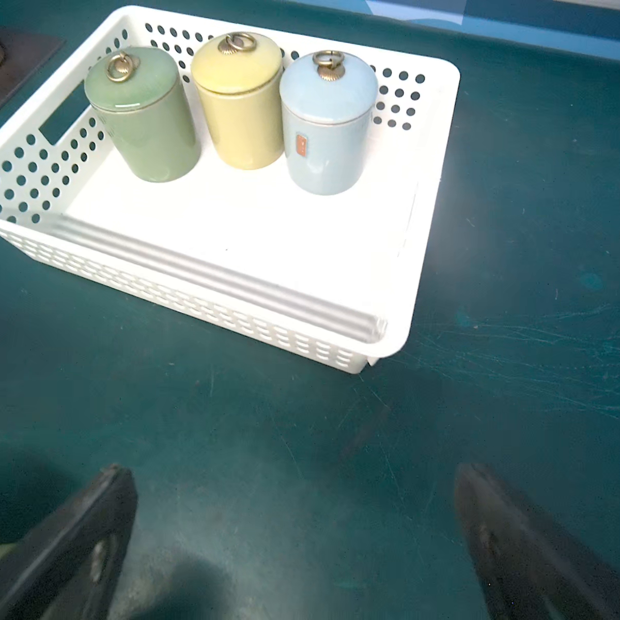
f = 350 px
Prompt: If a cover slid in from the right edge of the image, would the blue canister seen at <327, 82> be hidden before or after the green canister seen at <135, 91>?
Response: before

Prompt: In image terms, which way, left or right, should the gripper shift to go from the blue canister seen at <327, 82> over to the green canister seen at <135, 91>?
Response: left

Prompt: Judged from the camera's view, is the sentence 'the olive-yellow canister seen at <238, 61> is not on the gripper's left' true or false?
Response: false

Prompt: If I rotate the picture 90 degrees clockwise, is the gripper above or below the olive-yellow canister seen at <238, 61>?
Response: below

